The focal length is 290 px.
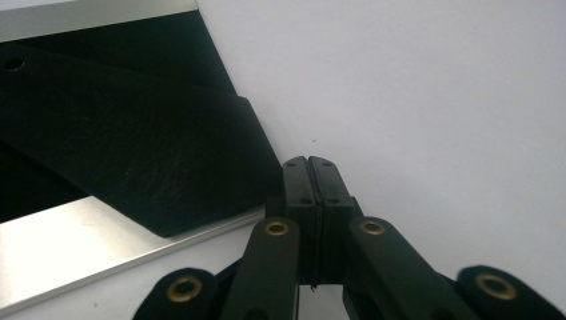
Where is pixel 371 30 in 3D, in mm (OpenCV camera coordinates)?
(56, -81, 181)

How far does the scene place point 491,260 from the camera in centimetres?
11.2

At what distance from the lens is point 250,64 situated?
15.7cm

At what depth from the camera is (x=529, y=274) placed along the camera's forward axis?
4.35 inches

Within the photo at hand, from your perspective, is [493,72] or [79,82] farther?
[493,72]

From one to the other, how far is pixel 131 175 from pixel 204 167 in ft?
0.078

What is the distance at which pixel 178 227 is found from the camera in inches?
4.22

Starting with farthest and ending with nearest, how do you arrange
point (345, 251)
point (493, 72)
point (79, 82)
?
1. point (493, 72)
2. point (79, 82)
3. point (345, 251)

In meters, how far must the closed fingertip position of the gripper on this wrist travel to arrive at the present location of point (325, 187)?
0.030

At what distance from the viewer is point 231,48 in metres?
0.162

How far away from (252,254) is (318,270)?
25mm

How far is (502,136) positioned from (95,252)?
186 mm

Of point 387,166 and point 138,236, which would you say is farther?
point 387,166

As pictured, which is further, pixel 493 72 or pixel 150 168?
pixel 493 72

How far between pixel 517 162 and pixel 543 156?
16 mm

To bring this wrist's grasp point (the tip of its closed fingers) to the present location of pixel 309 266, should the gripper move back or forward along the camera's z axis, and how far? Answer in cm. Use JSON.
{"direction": "back", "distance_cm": 3.6}

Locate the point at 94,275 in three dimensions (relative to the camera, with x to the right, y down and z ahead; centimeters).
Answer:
(-6.4, 3.9, 9.7)

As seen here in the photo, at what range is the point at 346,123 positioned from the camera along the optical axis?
0.141m

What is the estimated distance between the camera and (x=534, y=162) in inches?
5.43

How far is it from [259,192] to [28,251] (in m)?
0.083

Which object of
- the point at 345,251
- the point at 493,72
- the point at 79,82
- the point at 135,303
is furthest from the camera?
the point at 493,72

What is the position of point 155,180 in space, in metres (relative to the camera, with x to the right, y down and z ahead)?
(-0.042, 0.007, 0.096)

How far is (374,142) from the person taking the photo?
0.448 feet

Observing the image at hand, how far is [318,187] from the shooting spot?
3.28 inches

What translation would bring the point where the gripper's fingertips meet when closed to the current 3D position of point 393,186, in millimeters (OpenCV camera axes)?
(39, 5, 13)

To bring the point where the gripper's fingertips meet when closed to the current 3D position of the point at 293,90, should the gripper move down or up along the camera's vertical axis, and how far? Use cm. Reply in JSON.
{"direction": "up", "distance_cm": 4.2}

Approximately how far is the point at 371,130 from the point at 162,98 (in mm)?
98
